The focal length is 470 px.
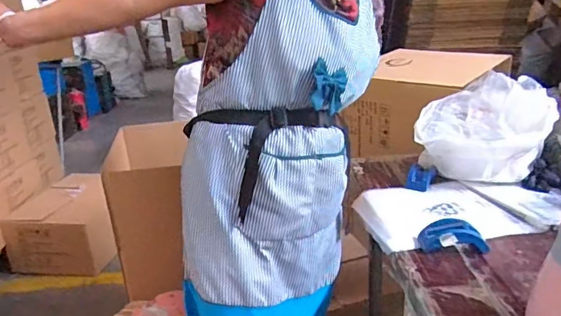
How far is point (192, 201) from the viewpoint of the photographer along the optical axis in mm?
932

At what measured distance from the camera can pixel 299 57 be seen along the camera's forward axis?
0.858 metres

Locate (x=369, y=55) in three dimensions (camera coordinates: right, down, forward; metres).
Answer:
(0.180, -0.209, 0.950)

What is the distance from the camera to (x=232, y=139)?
2.892 ft

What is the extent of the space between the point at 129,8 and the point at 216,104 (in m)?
0.238

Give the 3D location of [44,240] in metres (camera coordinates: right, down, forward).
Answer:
(-1.243, 0.435, 2.443)

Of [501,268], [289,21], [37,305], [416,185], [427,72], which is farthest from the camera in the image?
[37,305]

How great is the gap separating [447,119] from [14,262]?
236.4cm

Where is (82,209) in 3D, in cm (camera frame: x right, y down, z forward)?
(-99.1, 26.0, 232.2)

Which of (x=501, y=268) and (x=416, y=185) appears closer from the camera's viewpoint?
(x=501, y=268)

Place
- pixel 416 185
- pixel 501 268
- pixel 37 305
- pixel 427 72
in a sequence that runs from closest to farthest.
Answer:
pixel 501 268 < pixel 416 185 < pixel 427 72 < pixel 37 305

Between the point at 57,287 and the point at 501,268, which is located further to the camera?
the point at 57,287

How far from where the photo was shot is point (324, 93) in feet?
2.849

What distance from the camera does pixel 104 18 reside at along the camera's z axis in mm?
875

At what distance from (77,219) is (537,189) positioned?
199.9cm

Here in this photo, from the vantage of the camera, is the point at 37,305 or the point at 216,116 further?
the point at 37,305

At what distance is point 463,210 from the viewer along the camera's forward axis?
3.720 ft

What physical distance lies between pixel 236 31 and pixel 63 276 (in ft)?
6.608

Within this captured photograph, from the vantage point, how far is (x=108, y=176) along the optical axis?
1.343 m

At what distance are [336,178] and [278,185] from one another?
0.459 feet

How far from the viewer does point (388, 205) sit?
3.891 feet

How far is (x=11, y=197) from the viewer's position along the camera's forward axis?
246.6cm

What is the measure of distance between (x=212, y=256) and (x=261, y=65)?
1.239 ft
